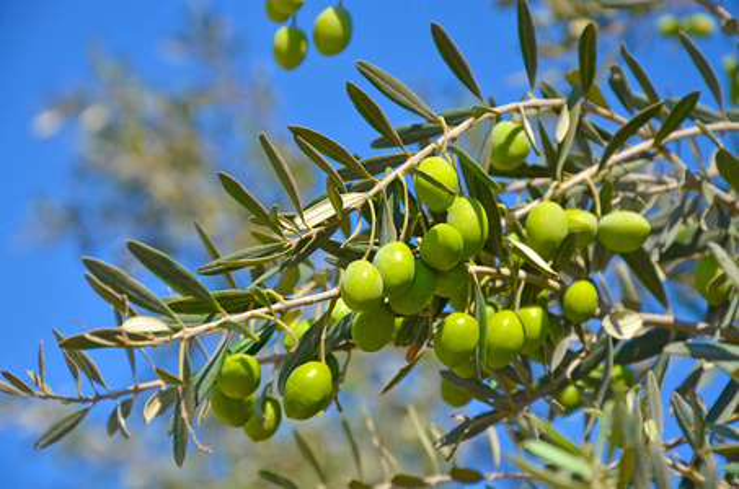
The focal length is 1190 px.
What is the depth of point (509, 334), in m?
0.459
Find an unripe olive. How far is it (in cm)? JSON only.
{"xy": [469, 224], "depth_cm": 43.2}
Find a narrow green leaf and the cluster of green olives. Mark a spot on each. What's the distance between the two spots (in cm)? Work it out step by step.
Narrow green leaf: at (170, 273), depth ≈ 43.7 cm
Cluster of green olives: at (584, 227), depth ≈ 49.2 cm
Gap across the image ≈ 16.3 cm
Depth gap = 49.2 - 43.7 = 5.5 cm
Distance = sqrt(gap across the image^2 + depth gap^2) = sqrt(16.3^2 + 5.5^2) = 17.2 cm
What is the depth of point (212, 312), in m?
0.446
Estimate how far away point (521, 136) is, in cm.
50.7
